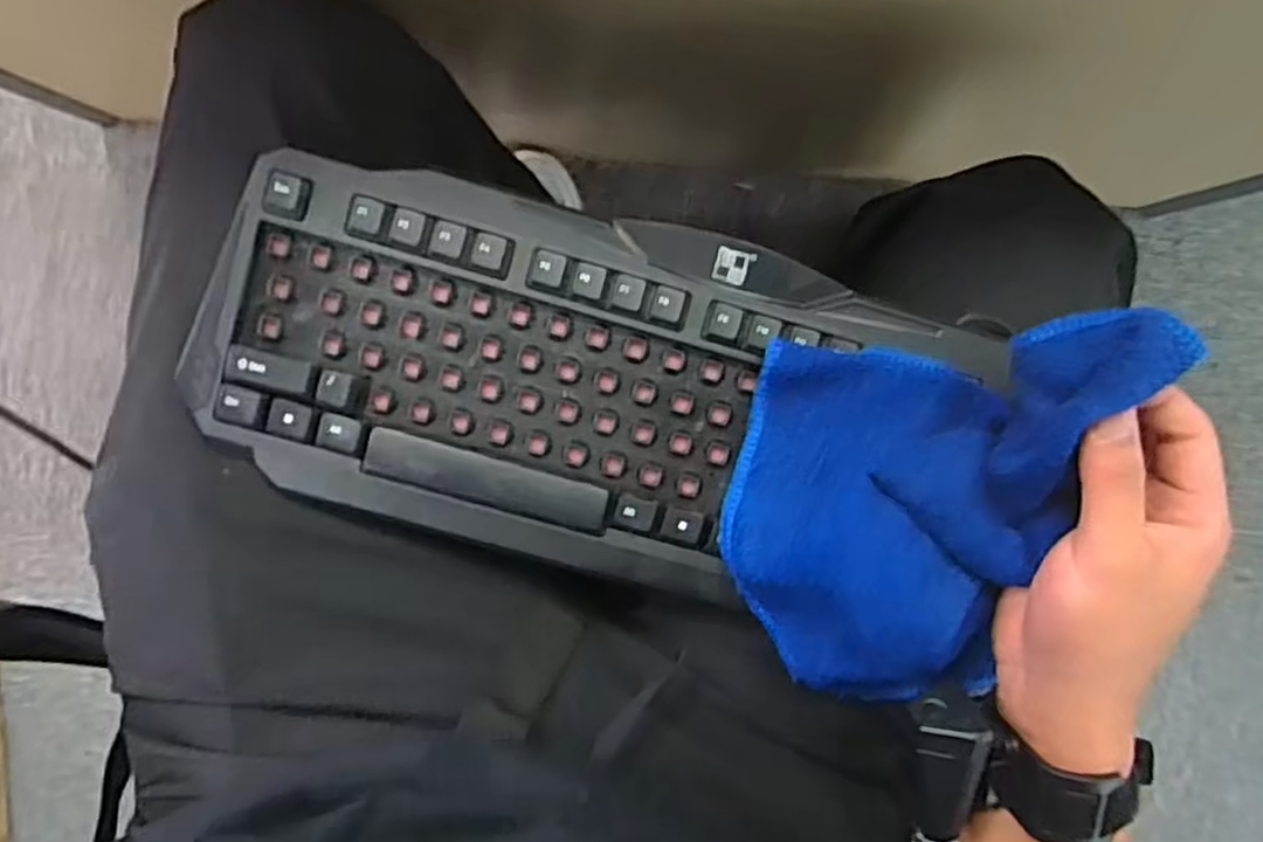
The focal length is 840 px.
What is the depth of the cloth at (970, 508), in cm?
36.6
